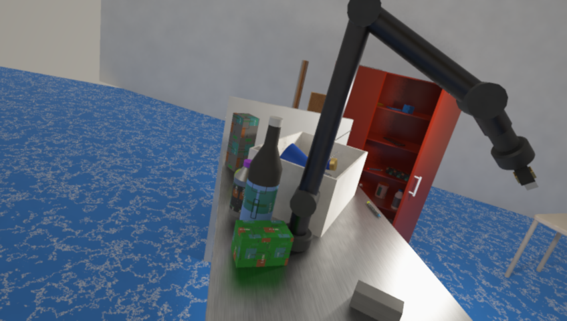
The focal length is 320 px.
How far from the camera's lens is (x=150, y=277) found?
1436 mm

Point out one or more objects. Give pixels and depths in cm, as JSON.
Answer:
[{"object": "bottle", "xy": [263, 176], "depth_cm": 69.9}, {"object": "box", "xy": [241, 139], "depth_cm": 109.7}]

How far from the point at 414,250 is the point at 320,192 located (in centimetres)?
166.2

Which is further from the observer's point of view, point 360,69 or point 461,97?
point 360,69

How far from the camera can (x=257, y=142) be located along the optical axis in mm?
1428

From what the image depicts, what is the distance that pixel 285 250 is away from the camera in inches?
27.03

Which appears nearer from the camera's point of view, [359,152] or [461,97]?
[461,97]

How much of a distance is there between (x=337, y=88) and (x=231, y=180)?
0.548m

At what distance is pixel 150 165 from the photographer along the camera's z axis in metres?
2.545

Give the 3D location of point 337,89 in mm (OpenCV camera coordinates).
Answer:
(112, -144, 648)

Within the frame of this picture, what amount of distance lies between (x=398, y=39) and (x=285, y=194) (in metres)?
0.469

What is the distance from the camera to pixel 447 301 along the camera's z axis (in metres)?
0.704

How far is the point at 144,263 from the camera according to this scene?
1507 mm

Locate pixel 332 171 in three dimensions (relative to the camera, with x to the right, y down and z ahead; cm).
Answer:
(18.5, 4.1, 118.8)

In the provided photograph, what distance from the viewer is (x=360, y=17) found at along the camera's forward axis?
23.35 inches

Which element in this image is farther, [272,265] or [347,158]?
[347,158]

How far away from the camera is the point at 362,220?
99.4 centimetres

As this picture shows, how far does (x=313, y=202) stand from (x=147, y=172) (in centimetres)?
203.2
